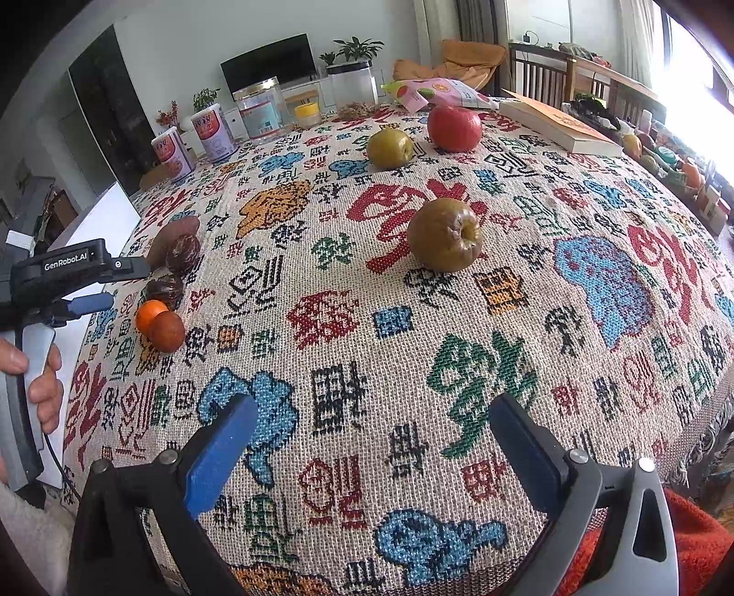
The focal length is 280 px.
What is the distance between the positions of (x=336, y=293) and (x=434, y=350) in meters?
0.078

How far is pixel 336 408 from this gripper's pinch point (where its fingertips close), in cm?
2.8

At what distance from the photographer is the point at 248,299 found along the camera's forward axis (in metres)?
0.203

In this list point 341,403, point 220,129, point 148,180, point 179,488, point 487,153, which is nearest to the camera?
point 179,488

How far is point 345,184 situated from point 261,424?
0.238m

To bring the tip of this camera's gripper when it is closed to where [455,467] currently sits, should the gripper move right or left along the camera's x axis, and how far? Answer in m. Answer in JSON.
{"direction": "right", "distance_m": 0.039}

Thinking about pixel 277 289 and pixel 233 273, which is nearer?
pixel 277 289

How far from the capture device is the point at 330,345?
16.7 centimetres

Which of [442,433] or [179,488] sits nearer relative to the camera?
[179,488]

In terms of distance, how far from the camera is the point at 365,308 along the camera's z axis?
0.590 ft

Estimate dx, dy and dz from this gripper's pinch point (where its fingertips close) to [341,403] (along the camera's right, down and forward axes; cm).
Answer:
(-1.7, 1.1, 1.7)

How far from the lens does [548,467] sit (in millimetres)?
61

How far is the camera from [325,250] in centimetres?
21.9

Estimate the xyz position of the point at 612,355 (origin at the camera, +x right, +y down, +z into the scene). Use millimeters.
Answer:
(152, 25, 129)

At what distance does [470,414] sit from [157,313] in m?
0.237

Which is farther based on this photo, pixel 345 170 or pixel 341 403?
pixel 345 170

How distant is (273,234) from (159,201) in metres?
0.396

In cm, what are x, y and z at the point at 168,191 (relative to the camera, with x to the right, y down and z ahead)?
(-42.1, -25.8, 43.3)

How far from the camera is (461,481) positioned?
0.113 meters

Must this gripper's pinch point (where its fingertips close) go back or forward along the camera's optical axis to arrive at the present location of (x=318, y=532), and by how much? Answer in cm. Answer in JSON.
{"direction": "back", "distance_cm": 2.3}

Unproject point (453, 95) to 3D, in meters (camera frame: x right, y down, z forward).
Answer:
(0.152, -0.405, 0.387)

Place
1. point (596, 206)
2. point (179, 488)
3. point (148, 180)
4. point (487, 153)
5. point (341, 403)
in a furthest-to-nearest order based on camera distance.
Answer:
point (148, 180)
point (487, 153)
point (596, 206)
point (341, 403)
point (179, 488)

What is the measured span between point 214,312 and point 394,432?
0.163m

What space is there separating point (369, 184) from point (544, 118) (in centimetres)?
33.4

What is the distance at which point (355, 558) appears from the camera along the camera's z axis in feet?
0.316

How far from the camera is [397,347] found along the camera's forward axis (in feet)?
0.520

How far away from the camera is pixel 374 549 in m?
0.099
